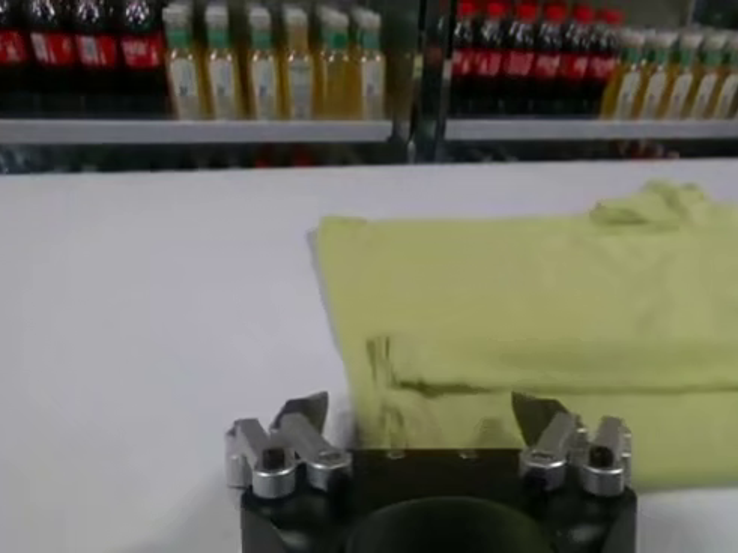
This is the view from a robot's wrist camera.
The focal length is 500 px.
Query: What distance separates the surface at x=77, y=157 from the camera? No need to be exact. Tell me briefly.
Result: 113 cm from the camera.
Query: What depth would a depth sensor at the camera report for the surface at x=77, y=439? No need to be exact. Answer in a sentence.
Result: The camera is 23 cm from the surface at x=77, y=439.
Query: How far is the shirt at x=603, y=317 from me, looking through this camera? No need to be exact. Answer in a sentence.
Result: Its depth is about 32 cm.
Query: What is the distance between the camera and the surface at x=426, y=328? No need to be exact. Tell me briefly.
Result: Close to 31 cm.
